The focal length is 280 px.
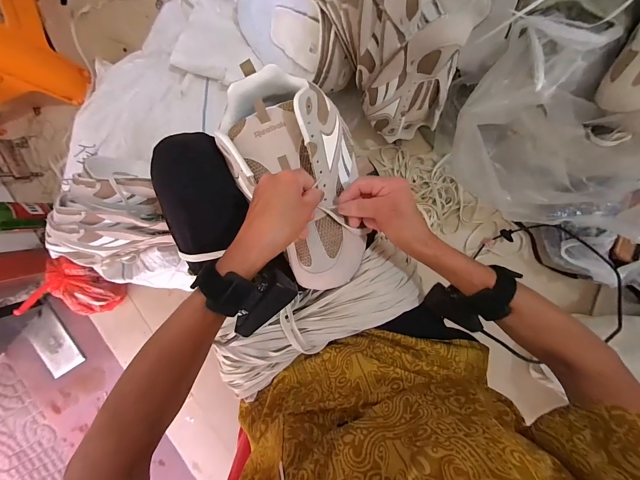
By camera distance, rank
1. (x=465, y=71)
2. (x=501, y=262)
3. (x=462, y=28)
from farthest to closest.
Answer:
(x=501, y=262) > (x=465, y=71) > (x=462, y=28)

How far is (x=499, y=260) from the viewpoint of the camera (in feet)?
2.248

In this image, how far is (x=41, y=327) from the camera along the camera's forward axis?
774 mm

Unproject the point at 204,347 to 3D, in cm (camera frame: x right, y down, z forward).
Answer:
(-10.0, 9.3, 24.0)

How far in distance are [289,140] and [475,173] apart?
1.141 feet

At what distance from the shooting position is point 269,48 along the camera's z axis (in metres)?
0.677

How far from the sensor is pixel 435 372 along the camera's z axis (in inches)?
12.52

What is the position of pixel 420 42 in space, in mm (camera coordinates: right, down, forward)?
(169, -332, 466)

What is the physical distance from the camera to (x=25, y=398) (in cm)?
83.0

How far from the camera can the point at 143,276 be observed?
0.628 m

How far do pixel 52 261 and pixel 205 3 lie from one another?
0.723 meters

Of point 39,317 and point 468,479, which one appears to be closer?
point 468,479

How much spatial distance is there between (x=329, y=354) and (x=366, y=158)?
49.7cm

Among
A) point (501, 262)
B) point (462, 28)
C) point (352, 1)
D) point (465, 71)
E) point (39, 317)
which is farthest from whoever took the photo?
point (39, 317)

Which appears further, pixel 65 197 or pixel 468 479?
pixel 65 197

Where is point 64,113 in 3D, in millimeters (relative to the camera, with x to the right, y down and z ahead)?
(-674, -333, 731)

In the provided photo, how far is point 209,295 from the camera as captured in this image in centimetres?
22.6

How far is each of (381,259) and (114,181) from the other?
0.492 m

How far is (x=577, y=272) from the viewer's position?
652mm

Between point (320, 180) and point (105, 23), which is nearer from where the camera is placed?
point (320, 180)

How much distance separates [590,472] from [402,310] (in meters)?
0.194

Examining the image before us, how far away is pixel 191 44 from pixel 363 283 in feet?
2.162

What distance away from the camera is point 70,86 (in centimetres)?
70.8
